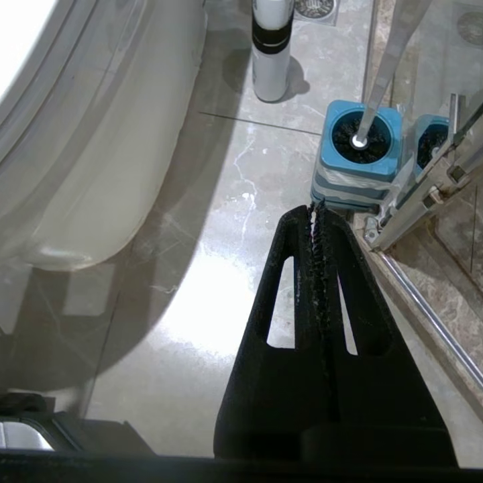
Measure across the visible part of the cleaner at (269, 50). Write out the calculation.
True span ≈ 5.2 cm
Endpoints: (252, 50), (289, 50)
Apparent span = 289 − 252 = 37 px
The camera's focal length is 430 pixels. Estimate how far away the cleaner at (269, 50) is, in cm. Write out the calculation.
Distance = focal length × true span ÷ apparent span = 430 × 5.2 ÷ 37 = 60.4 cm
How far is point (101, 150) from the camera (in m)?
0.448
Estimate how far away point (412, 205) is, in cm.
47.3
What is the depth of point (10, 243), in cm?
37.5
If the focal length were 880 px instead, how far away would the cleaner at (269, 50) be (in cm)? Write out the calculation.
Distance = focal length × true span ÷ apparent span = 880 × 5.2 ÷ 37 = 123.7 cm
